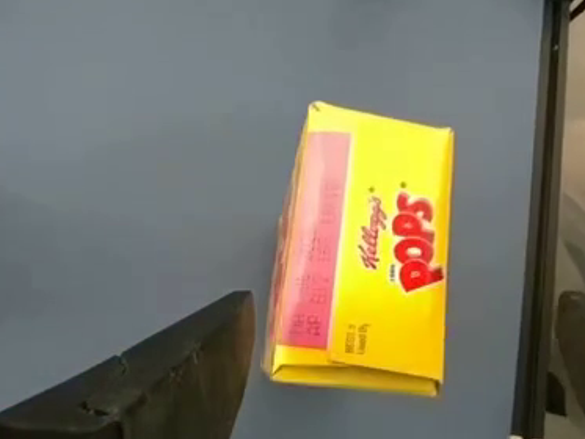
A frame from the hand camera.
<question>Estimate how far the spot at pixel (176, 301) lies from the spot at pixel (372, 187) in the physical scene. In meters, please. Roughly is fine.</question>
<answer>0.15 m</answer>
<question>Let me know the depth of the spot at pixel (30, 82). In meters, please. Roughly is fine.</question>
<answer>0.26 m</answer>
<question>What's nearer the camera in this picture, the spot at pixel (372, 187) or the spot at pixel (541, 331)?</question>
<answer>the spot at pixel (372, 187)</answer>
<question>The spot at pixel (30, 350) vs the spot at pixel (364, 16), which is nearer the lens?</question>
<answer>the spot at pixel (30, 350)</answer>
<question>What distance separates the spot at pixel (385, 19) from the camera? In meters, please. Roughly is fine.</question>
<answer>0.29 m</answer>
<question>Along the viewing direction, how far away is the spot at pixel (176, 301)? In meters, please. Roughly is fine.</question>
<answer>0.24 m</answer>
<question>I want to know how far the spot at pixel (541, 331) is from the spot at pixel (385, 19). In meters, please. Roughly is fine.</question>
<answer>0.20 m</answer>
